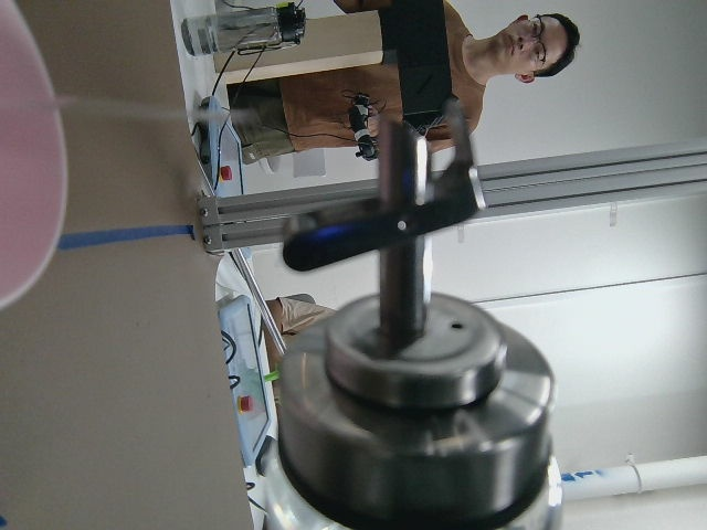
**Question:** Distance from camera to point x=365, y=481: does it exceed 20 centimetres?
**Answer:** No

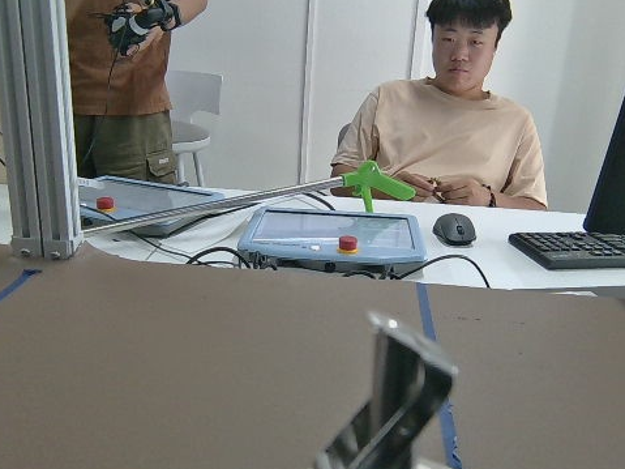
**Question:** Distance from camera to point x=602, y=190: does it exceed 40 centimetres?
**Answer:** Yes

